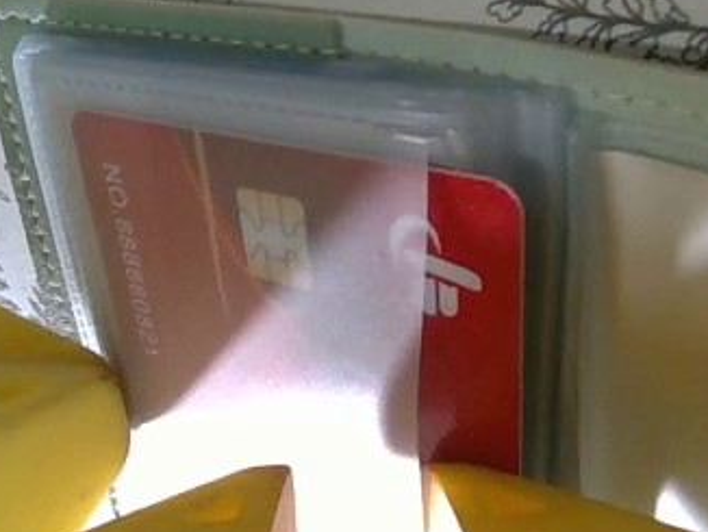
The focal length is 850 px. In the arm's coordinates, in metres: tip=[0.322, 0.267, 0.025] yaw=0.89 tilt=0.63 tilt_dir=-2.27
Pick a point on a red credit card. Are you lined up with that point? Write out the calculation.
Red credit card: at (224, 233)
Where the gripper would land if lowered vertically: (390, 479)
Error right in the picture: about -0.020 m
Error up in the picture: about 0.026 m
Picture right, in the arm's axes = (cos(yaw), sin(yaw)) = (cos(0.89), sin(0.89)) = (0.629, 0.777)
Picture up, in the arm's axes = (-sin(yaw), cos(yaw)) = (-0.777, 0.629)
Move = error right * picture right + error up * picture up = -0.020 * (0.629, 0.777) + 0.026 * (-0.777, 0.629) = (-0.033, 0.001) m
New position = tip + move = (0.322, 0.267) + (-0.033, 0.001) = (0.289, 0.268) m
Length of the move = sqrt((-0.033)^2 + 0.001^2) = 0.033 m
Lined up (within 0.02 m)? 0.033 >= 0.02, so no
